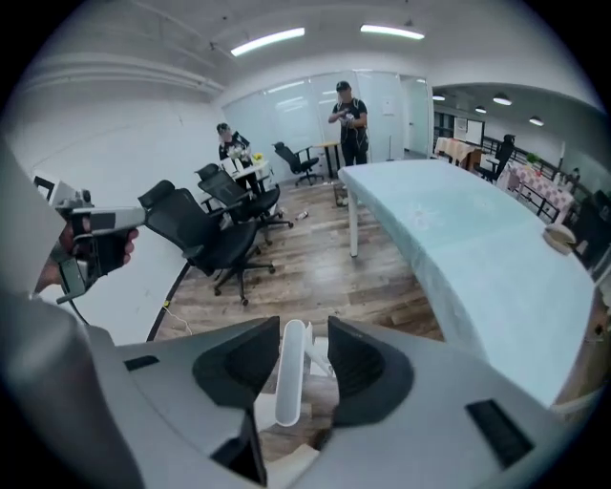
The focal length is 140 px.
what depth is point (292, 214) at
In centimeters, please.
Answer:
Point (292, 214) sits about 208.6 centimeters away.
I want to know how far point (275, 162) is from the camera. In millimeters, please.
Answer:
It's roughly 3344 millimeters from the lens.
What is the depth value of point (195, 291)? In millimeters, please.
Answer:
The camera is 1400 millimeters from point (195, 291).
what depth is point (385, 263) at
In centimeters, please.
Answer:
112.0 centimeters from the camera.
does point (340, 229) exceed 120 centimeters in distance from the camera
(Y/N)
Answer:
Y
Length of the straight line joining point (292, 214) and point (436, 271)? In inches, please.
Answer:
It's about 78.2 inches.
